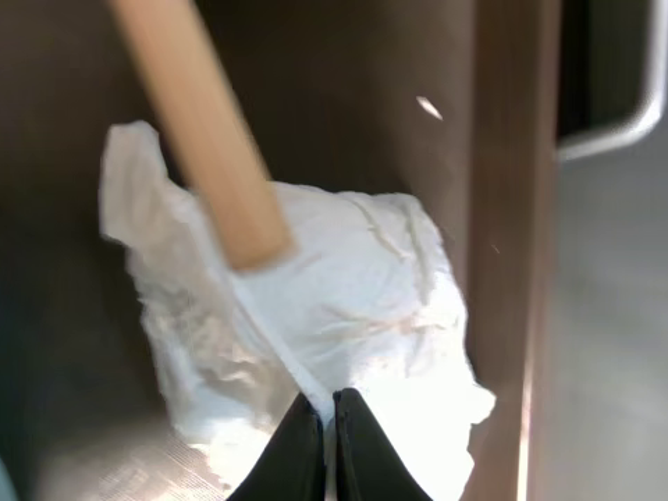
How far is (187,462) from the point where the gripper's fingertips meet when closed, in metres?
0.038

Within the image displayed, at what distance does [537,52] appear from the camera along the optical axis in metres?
0.114

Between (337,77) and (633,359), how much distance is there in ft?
0.322

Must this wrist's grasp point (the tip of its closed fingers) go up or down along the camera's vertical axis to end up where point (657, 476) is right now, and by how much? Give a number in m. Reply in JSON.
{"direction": "down", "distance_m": 0.018}

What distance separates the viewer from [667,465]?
0.102 metres

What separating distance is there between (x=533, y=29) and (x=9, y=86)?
121 mm

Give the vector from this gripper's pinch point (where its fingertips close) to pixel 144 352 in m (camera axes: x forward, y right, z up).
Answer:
(0.006, -0.040, 0.011)

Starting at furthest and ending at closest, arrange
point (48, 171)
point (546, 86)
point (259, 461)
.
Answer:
point (546, 86), point (48, 171), point (259, 461)

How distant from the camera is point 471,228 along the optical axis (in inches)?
4.88

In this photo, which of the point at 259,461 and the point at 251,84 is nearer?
the point at 259,461

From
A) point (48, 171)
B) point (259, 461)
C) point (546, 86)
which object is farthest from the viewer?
point (546, 86)

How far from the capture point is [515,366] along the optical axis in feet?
0.409

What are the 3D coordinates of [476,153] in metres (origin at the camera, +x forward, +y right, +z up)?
(0.122, 0.038, 0.026)

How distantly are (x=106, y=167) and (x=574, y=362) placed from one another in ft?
0.415

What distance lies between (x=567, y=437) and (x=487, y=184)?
0.075 meters

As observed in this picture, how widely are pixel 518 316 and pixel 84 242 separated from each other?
109 millimetres

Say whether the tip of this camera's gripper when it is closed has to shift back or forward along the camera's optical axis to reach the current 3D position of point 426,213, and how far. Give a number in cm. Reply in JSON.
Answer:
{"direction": "forward", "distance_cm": 2.3}

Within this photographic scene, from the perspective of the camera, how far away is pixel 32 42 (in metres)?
0.089

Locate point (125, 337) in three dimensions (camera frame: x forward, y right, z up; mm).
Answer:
(100, -47, -19)

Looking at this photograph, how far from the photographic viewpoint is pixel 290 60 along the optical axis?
10.6 centimetres

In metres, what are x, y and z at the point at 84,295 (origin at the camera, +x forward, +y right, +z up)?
(0.096, -0.054, -0.010)

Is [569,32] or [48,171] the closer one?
[48,171]

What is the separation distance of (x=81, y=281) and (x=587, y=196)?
123 mm

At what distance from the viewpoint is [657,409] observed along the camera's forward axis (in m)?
0.104

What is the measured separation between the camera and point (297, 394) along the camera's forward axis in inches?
3.37

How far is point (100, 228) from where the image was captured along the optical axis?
96mm
